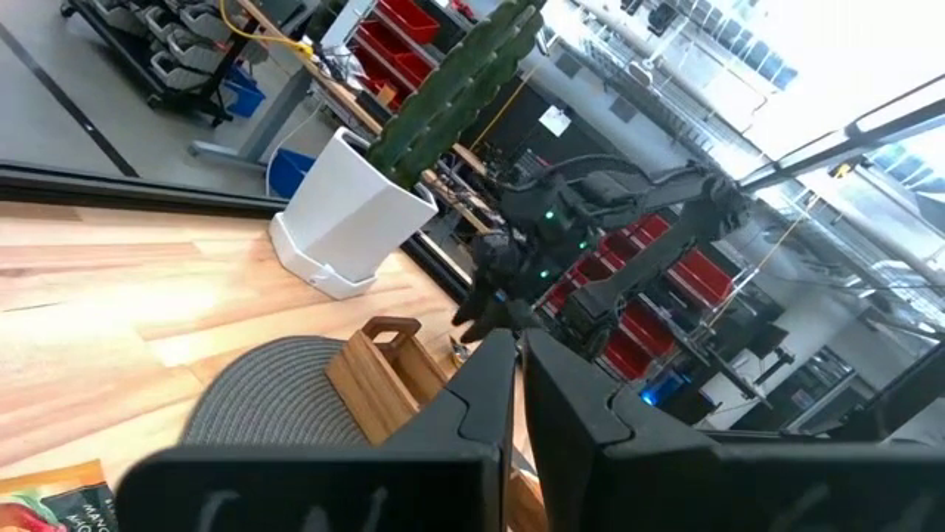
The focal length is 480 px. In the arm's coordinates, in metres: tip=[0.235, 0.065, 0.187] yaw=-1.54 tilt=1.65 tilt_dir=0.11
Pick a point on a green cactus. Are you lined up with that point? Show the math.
Green cactus: at (458, 90)
Spot straight below the gripper: below the image
Gap right in the image ≈ -0.093 m
Gap up in the image ≈ 0.393 m
Image right, in the arm's axes = (cos(yaw), sin(yaw)) = (cos(-1.54), sin(-1.54)) = (0.031, -1.000)
Image up, in the arm's axes = (-sin(yaw), cos(yaw)) = (1.000, 0.031)
Move = gap right * image right + gap up * image up = -0.093 * (0.031, -1.000) + 0.393 * (1.000, 0.031) = (0.390, 0.105) m
Target = tip + move = (0.235, 0.065) + (0.390, 0.105) = (0.625, 0.170) m
Length of the move = sqrt(0.390^2 + 0.105^2) = 0.404 m
Lined up (within 0.02 m)? 0.404 >= 0.02, so no
